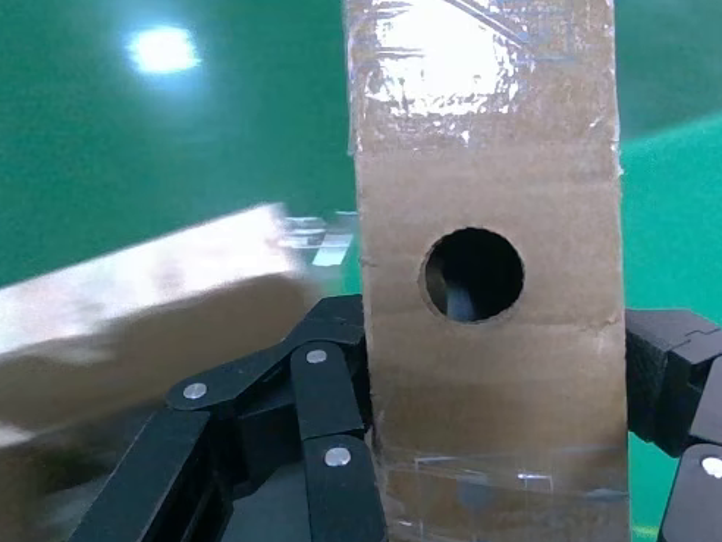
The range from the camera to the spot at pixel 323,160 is 70 cm.
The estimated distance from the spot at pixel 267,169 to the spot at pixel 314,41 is 17 cm.
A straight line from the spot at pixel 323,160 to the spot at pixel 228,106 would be 12 cm long.
